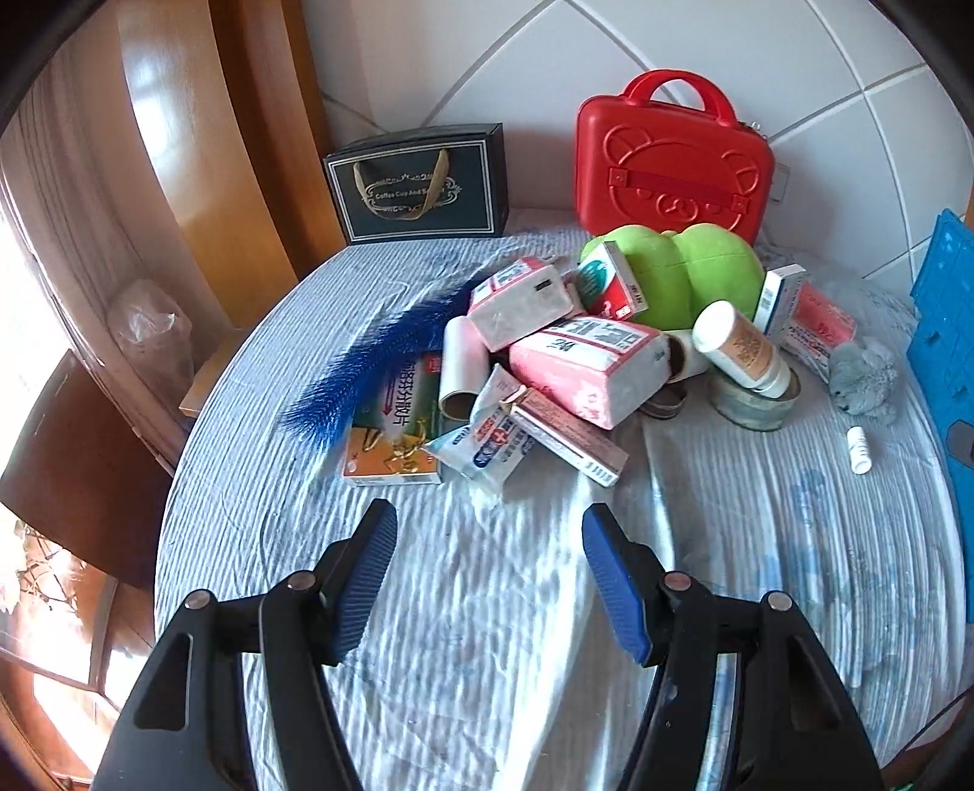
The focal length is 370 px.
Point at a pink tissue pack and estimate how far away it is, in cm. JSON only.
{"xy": [593, 366], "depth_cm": 25.8}
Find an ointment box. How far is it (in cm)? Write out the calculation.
Position in the image: (570, 437)
Edge pixels: (511, 396), (620, 472)
Size in pixels = sqrt((620 - 511)^2 + (472 - 396)^2) = 133 px
Actual size ≈ 10.6 cm
Depth = focal length * actual size / size in pixels = 370 * 10.6 / 133 = 29.5 cm
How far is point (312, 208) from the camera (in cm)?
58.2
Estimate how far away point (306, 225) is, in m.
0.61
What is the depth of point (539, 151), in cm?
53.3
